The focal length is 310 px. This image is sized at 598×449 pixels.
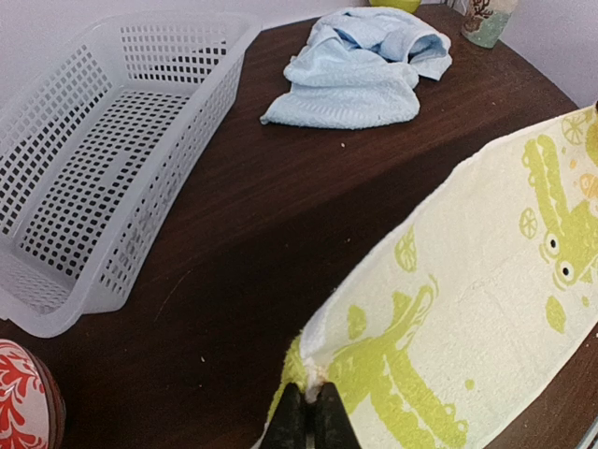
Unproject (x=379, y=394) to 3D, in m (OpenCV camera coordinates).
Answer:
(0.054, 0.119, 0.210)

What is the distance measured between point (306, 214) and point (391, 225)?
0.081 m

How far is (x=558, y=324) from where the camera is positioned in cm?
23.4

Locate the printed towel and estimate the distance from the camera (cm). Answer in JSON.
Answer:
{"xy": [467, 309], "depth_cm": 23.8}

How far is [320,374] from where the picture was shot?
0.088 metres

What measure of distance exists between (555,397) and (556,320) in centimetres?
7.7

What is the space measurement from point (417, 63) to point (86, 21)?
47.7 centimetres

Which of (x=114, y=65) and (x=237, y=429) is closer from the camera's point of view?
(x=237, y=429)

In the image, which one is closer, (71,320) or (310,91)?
(71,320)

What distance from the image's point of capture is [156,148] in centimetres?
18.7

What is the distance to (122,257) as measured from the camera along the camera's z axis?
0.661 feet

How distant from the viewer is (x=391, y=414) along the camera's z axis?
0.204 metres

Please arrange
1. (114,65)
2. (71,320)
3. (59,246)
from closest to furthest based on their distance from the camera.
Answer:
(71,320) < (59,246) < (114,65)

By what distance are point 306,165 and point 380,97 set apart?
4.83 inches

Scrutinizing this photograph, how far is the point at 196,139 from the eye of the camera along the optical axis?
0.271 metres

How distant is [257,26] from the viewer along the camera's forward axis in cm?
26.5

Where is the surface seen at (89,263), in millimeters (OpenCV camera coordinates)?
(-124, 17, 150)

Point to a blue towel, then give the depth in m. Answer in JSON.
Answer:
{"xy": [359, 65], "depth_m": 0.335}

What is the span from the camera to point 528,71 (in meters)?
0.450
